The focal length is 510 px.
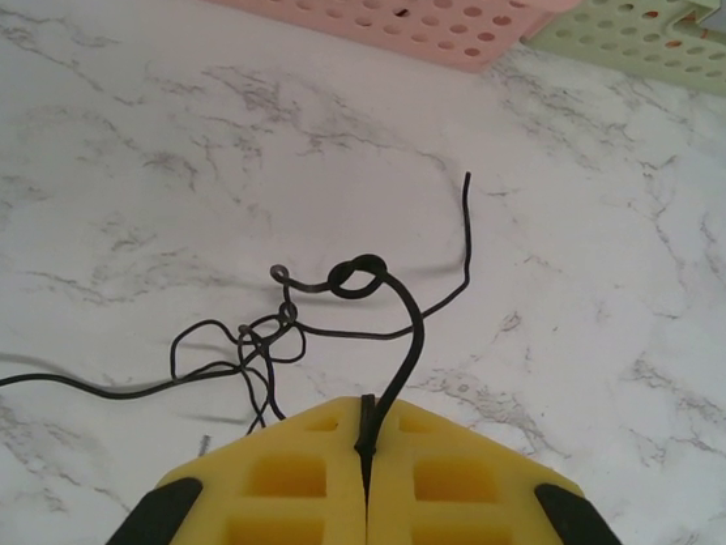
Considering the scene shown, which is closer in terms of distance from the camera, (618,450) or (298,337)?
(298,337)

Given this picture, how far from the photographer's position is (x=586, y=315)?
28.6 cm

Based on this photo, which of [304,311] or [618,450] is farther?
[618,450]

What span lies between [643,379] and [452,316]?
4.84 inches

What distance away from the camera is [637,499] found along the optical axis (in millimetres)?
279

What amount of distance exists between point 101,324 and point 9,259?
0.047 m

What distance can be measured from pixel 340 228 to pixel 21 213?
0.470ft

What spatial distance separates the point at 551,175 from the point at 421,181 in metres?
0.081

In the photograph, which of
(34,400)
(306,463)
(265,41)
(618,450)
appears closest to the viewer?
(306,463)

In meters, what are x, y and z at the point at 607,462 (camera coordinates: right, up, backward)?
(0.134, -0.104, -0.278)

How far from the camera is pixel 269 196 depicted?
25.0 cm

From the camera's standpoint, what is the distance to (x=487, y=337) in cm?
27.0

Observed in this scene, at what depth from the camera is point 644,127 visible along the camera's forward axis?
31.4 centimetres

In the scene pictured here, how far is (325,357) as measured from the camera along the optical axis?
24.7 centimetres

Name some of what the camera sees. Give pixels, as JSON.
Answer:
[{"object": "black cable", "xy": [419, 340]}]

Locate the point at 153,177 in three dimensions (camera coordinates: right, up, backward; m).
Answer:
(-0.098, 0.045, -0.238)

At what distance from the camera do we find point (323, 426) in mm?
81

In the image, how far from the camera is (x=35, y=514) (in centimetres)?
20.9
